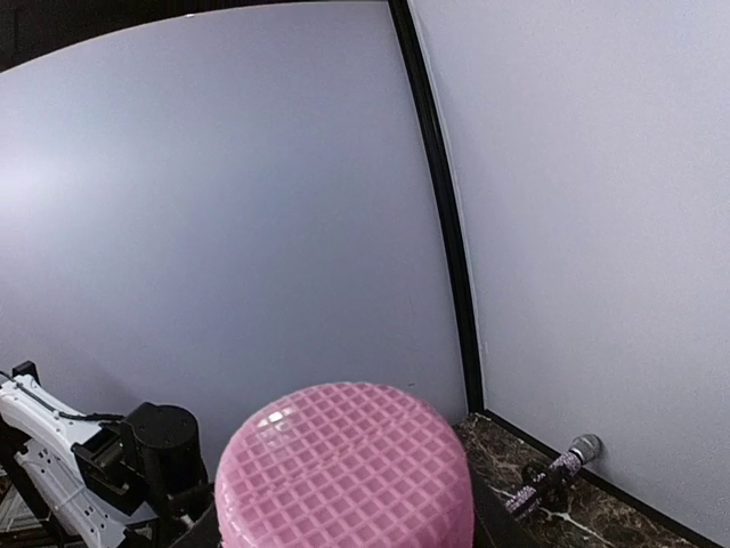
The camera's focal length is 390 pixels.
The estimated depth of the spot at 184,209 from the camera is 24.0 inches.
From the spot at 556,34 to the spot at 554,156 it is 7.1 inches.
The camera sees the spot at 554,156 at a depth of 19.9 inches.
